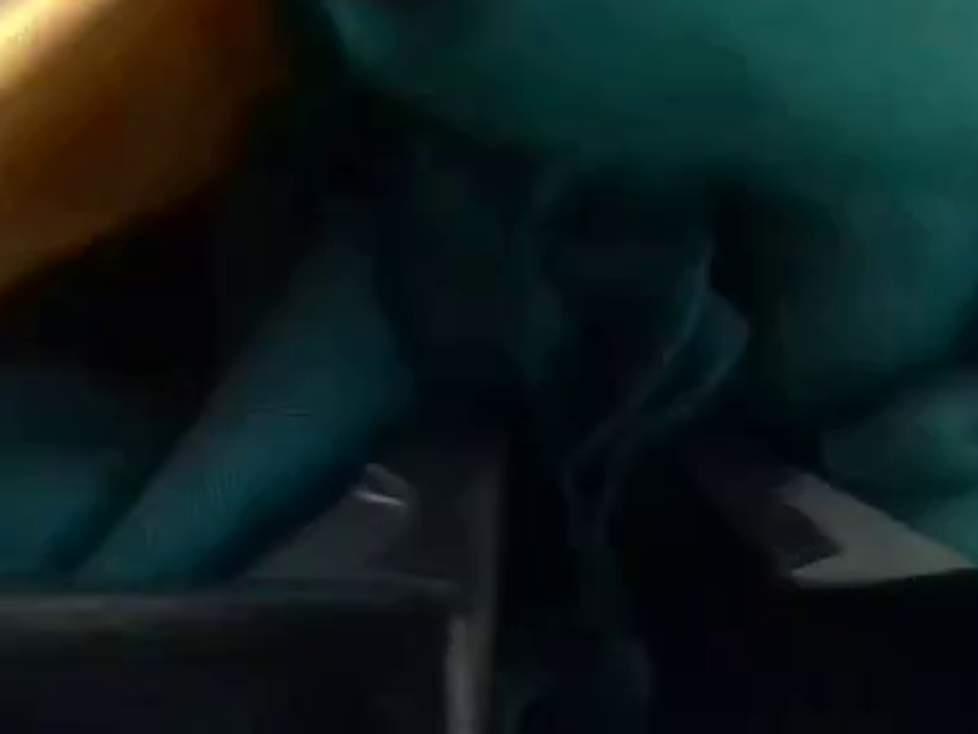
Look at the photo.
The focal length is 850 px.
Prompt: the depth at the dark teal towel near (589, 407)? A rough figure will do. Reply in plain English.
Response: About 87 millimeters.

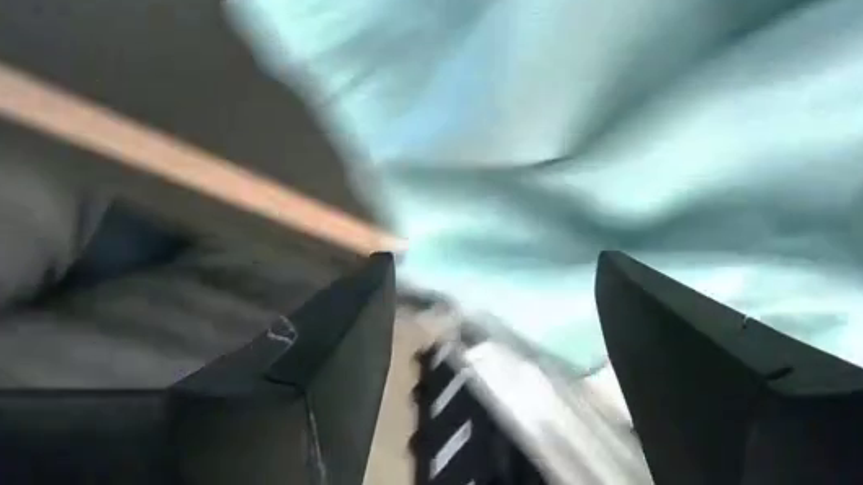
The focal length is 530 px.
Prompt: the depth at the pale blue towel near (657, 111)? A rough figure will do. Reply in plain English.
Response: About 171 millimeters.

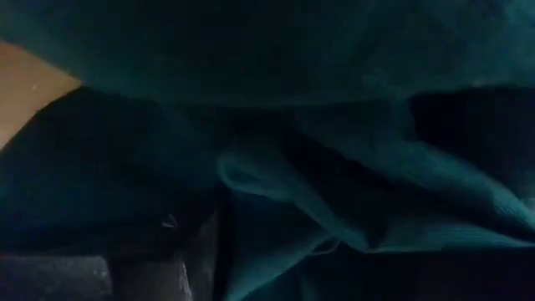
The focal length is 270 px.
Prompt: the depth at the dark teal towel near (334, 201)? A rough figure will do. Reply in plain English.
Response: About 82 millimeters.

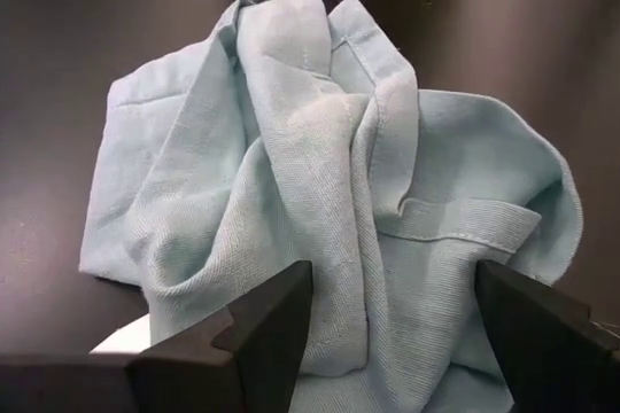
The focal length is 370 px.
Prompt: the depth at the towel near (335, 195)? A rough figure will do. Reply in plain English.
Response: About 114 millimeters.

